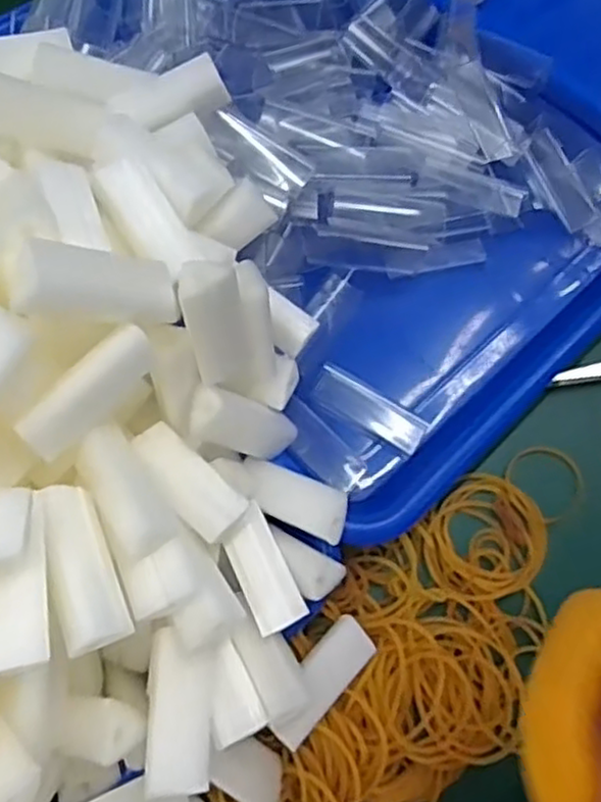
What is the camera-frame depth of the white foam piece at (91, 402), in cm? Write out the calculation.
Edge pixels: (31, 450), (146, 335)
Physical span across the view ≈ 4.9 cm
Span in the image = √((146 - 31)² + (450 - 335)²) = 163 px
Focal length ≈ 720 px
Distance = focal length · physical span / span in the image = 720 · 4.9 / 163 = 21.6 cm
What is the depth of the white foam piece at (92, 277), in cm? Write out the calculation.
Edge pixels: (6, 275), (174, 289)
Physical span across the view ≈ 5.0 cm
Span in the image = √((174 - 6)² + (289 - 275)²) = 169 px
Distance = focal length · physical span / span in the image = 720 · 5.0 / 169 = 21.3 cm
